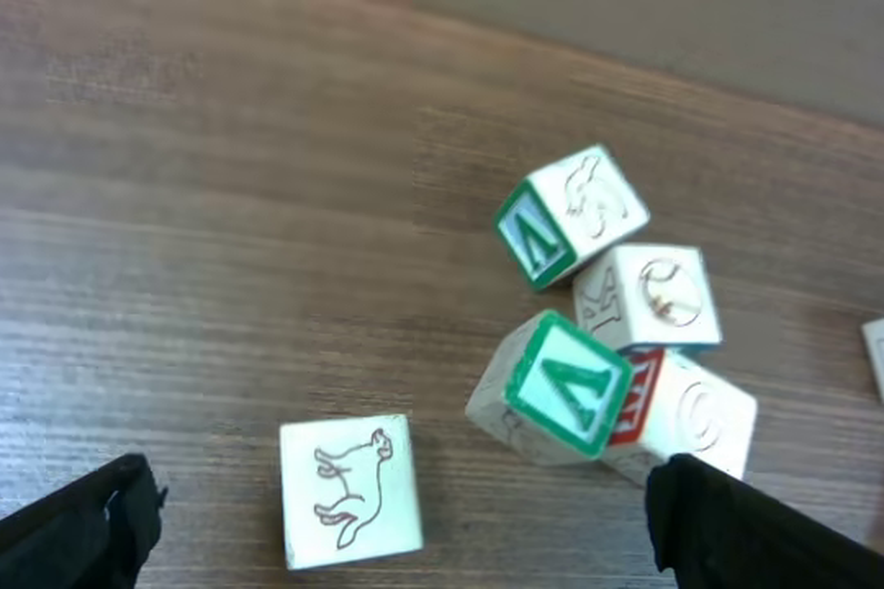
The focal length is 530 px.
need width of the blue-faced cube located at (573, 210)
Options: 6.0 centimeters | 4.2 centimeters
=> 4.2 centimeters
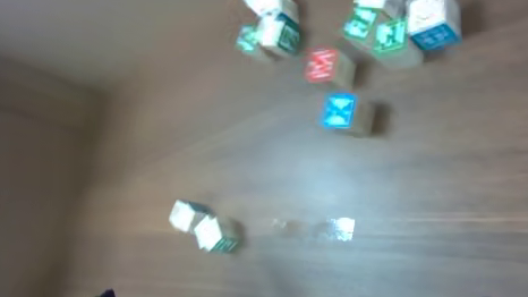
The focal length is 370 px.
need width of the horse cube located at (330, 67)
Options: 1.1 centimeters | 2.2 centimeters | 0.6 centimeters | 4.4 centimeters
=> 4.4 centimeters
